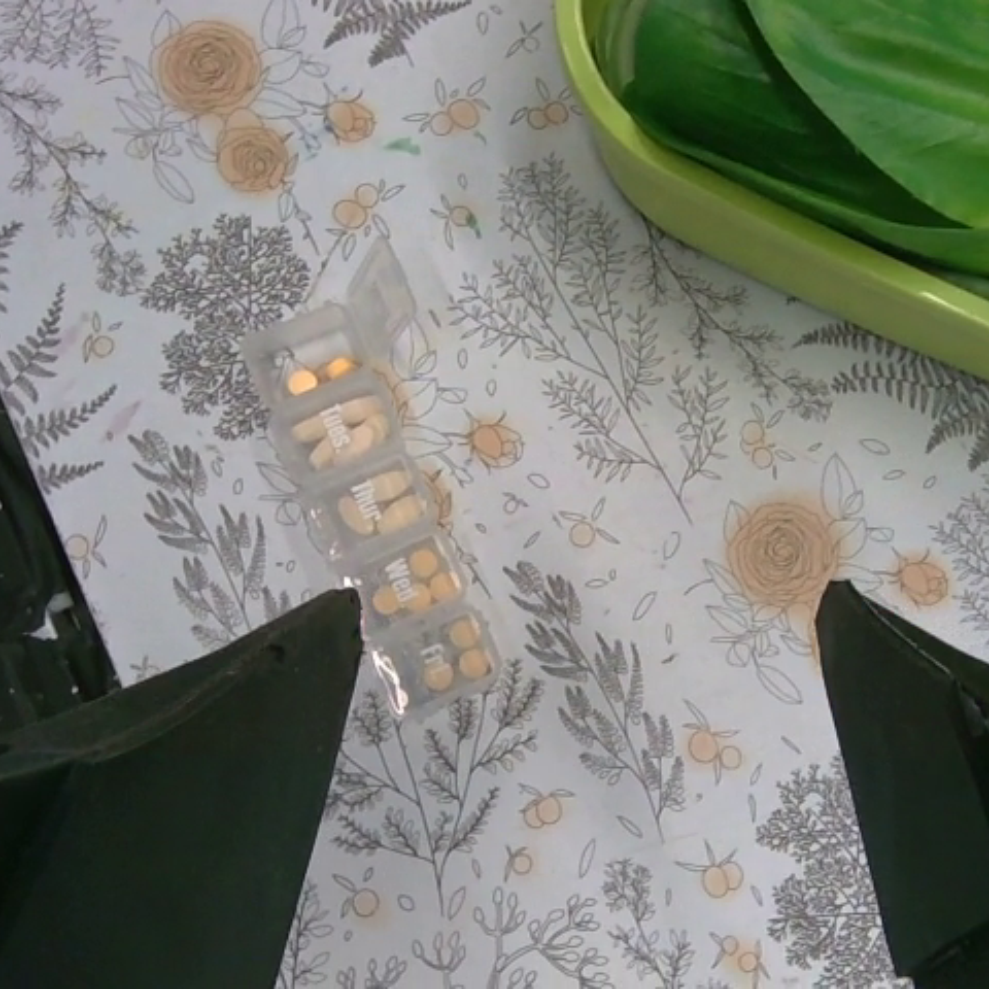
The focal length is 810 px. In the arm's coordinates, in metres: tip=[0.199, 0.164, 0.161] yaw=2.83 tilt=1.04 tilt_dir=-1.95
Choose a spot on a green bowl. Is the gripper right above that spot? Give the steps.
Green bowl: pixel (701, 207)
Where the gripper would land: (551, 623)
Error right in the picture: about 0.042 m
Error up in the picture: about 0.127 m
Picture right, in the arm's axes = (cos(yaw), sin(yaw)) = (cos(2.83), sin(2.83)) = (-0.952, 0.307)
Picture up, in the arm's axes = (-sin(yaw), cos(yaw)) = (-0.307, -0.952)
Move = error right * picture right + error up * picture up = 0.042 * (-0.952, 0.307) + 0.127 * (-0.307, -0.952) = (-0.079, -0.108) m
New position = tip + move = (0.199, 0.164) + (-0.079, -0.108) = (0.120, 0.056) m
Length of the move = sqrt((-0.079)^2 + (-0.108)^2) = 0.134 m
Lined up (within 0.02 m)? 0.134 >= 0.02, so no
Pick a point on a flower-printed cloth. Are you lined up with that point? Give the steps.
Flower-printed cloth: pixel (664, 448)
Where the gripper would land: (551, 623)
Error right in the picture: about 0.042 m
Error up in the picture: about 0.066 m
Picture right, in the arm's axes = (cos(yaw), sin(yaw)) = (cos(2.83), sin(2.83)) = (-0.952, 0.307)
Picture up, in the arm's axes = (-sin(yaw), cos(yaw)) = (-0.307, -0.952)
Move = error right * picture right + error up * picture up = 0.042 * (-0.952, 0.307) + 0.066 * (-0.307, -0.952) = (-0.060, -0.050) m
New position = tip + move = (0.199, 0.164) + (-0.060, -0.050) = (0.139, 0.114) m
Length of the move = sqrt((-0.060)^2 + (-0.050)^2) = 0.078 m
Lined up (within 0.02 m)? 0.078 >= 0.02, so no
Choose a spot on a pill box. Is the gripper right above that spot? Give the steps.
Pill box: pixel (338, 423)
Where the gripper would land: (551, 623)
Error right in the picture: about -0.074 m
Error up in the picture: about 0.067 m
Picture right, in the arm's axes = (cos(yaw), sin(yaw)) = (cos(2.83), sin(2.83)) = (-0.952, 0.307)
Picture up, in the arm's axes = (-sin(yaw), cos(yaw)) = (-0.307, -0.952)
Move = error right * picture right + error up * picture up = -0.074 * (-0.952, 0.307) + 0.067 * (-0.307, -0.952) = (0.050, -0.087) m
New position = tip + move = (0.199, 0.164) + (0.050, -0.087) = (0.249, 0.077) m
Length of the move = sqrt(0.050^2 + (-0.087)^2) = 0.100 m
Lined up (within 0.02 m)? 0.100 >= 0.02, so no
